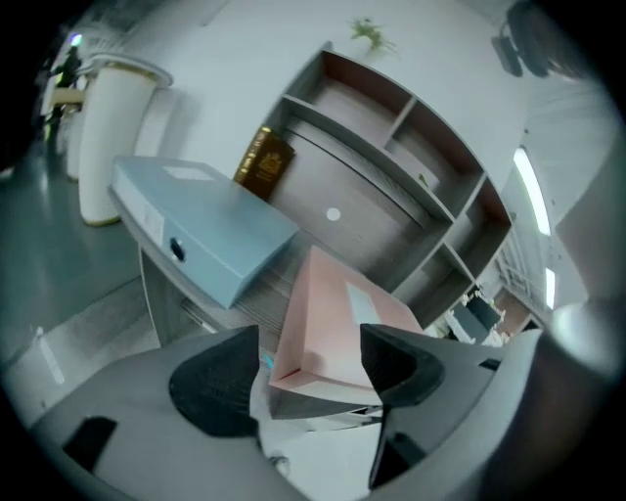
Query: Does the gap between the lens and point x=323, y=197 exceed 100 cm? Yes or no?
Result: No
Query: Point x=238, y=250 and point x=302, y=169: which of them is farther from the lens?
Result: Point x=302, y=169
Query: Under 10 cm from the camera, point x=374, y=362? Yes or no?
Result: Yes
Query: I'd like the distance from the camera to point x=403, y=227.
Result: 49.0 cm
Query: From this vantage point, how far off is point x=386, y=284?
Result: 49.2 cm
